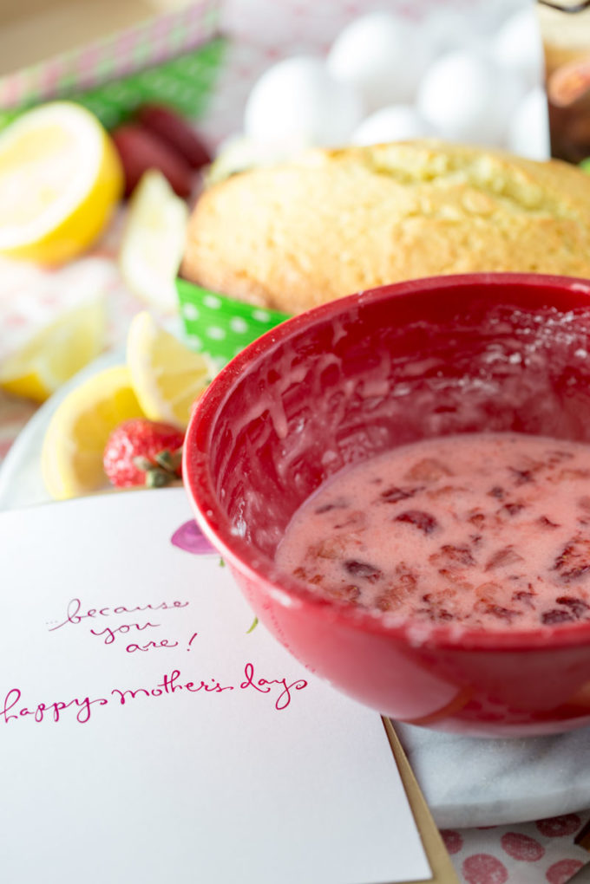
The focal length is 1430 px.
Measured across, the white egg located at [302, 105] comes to 2 in.
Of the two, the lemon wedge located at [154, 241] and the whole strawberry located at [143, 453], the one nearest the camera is the whole strawberry.
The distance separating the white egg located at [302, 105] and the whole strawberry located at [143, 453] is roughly 8 in.
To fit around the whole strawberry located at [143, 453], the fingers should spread 1 in.
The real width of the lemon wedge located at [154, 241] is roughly 1 in.
